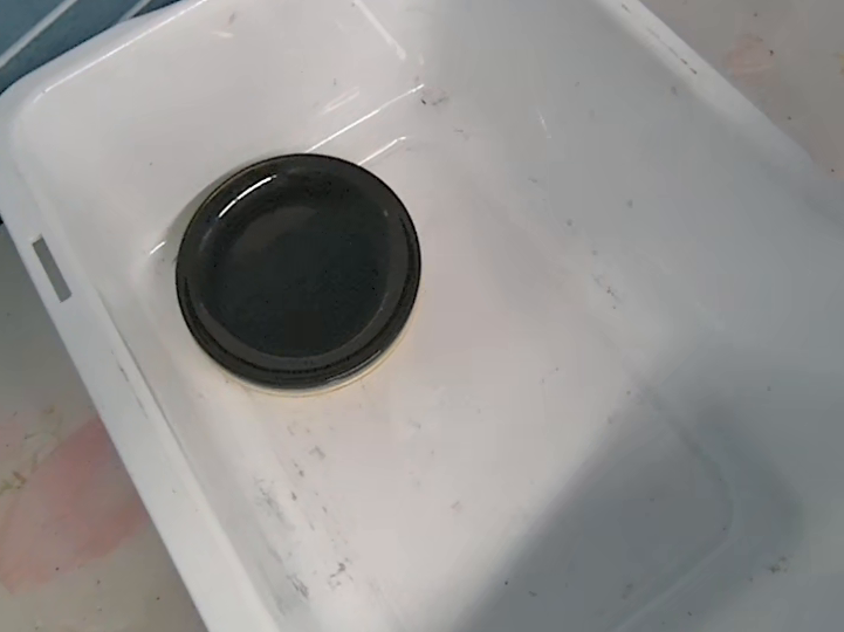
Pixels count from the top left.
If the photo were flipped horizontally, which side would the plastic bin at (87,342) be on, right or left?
right
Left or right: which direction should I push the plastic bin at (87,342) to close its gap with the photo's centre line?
right
